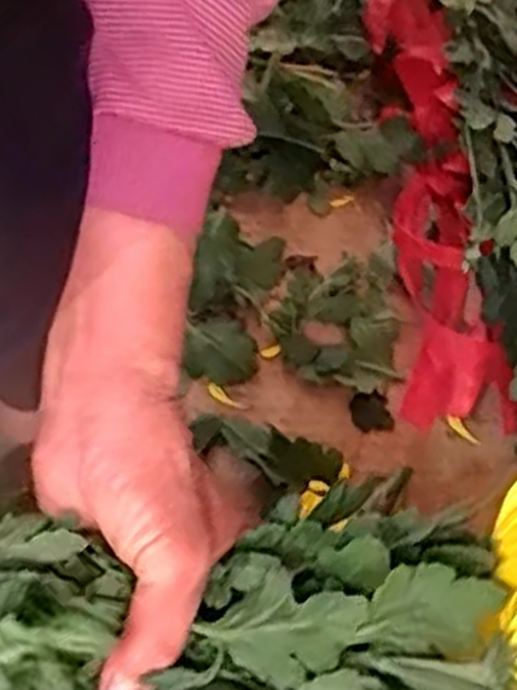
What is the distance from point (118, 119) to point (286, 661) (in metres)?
0.20

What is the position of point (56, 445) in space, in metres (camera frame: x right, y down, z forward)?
(-0.076, 0.038, 0.366)

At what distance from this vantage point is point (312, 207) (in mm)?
631

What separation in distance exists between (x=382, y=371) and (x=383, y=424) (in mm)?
34

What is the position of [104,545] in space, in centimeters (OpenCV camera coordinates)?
(-5.7, 7.5, 36.2)

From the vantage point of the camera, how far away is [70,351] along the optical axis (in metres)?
0.36

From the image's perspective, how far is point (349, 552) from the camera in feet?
1.11

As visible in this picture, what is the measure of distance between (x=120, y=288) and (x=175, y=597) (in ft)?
0.37

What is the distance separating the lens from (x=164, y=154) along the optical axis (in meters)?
0.35

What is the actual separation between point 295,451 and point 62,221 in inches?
8.97

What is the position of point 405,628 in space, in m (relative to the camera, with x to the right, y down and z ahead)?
(0.051, 0.099, 0.327)

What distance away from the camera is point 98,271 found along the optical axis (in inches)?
14.04

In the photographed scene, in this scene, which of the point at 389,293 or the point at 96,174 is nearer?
the point at 96,174

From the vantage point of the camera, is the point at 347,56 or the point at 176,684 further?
the point at 347,56

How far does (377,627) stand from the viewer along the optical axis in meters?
0.33

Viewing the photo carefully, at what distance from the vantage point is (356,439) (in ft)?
1.79

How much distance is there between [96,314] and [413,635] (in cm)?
16.3

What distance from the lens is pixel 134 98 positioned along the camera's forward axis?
341mm

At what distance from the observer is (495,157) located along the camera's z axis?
1.823ft

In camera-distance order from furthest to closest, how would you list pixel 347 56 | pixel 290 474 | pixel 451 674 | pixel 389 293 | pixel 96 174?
pixel 347 56
pixel 389 293
pixel 290 474
pixel 96 174
pixel 451 674

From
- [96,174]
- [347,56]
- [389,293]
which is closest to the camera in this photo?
[96,174]

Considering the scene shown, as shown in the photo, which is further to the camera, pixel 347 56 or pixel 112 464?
pixel 347 56

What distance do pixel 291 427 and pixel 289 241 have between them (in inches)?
5.05
